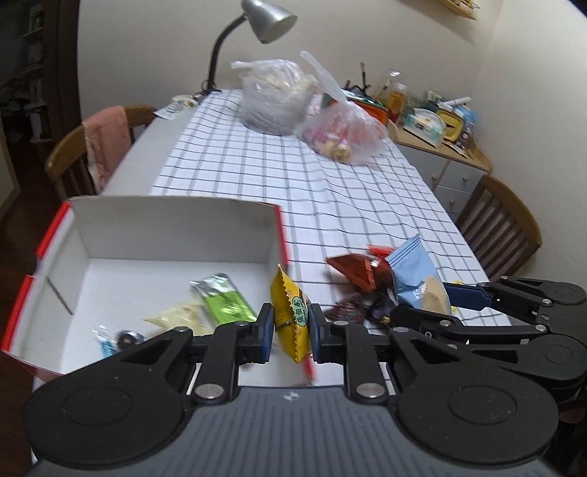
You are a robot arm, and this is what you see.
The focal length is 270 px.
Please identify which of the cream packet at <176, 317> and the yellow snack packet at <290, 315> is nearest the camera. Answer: the yellow snack packet
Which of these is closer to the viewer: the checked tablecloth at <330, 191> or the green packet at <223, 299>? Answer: the green packet
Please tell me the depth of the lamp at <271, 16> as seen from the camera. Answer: 57.1cm
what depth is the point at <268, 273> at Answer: 38.4cm
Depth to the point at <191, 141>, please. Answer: 61.4cm
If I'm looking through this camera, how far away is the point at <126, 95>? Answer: 86.4cm
